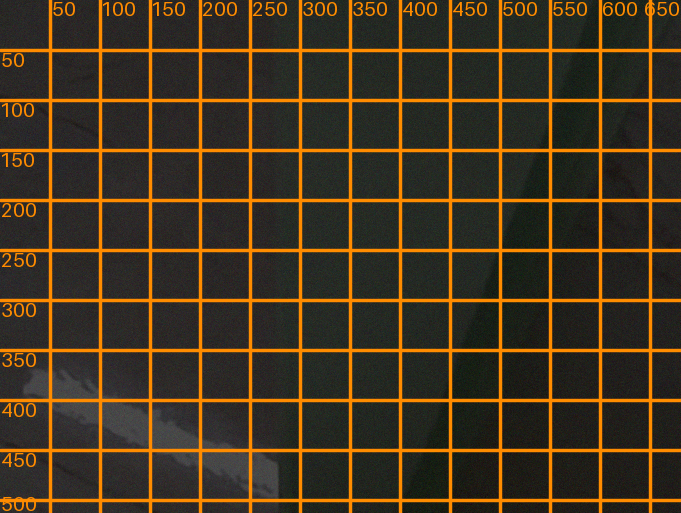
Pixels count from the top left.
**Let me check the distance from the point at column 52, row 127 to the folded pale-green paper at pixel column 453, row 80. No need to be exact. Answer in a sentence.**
The point at column 52, row 127 and the folded pale-green paper at pixel column 453, row 80 are 4 centimetres apart.

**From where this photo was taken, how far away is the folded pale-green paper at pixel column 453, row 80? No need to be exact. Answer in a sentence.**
The camera depth at the folded pale-green paper at pixel column 453, row 80 is 9 centimetres.

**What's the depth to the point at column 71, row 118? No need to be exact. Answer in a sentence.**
Looking through the camera, the point at column 71, row 118 is about 10 centimetres away.

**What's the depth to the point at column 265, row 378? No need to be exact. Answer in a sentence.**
The picture puts the point at column 265, row 378 at a depth of 9 centimetres.

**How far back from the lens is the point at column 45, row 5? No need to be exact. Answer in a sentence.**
The distance between the lens and the point at column 45, row 5 is 10 centimetres.

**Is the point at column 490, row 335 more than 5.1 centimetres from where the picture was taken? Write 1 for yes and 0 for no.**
1

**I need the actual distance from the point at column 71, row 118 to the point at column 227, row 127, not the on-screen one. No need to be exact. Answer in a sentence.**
Between the point at column 71, row 118 and the point at column 227, row 127, the distance is 2 centimetres.

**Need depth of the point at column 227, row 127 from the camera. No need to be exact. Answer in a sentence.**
The point at column 227, row 127 is at a depth of 9 centimetres.

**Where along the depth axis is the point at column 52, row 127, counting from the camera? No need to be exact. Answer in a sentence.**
In this image, the depth of the point at column 52, row 127 is roughly 10 centimetres.

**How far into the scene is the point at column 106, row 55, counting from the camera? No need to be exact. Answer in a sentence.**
Looking through the camera, the point at column 106, row 55 is about 10 centimetres away.

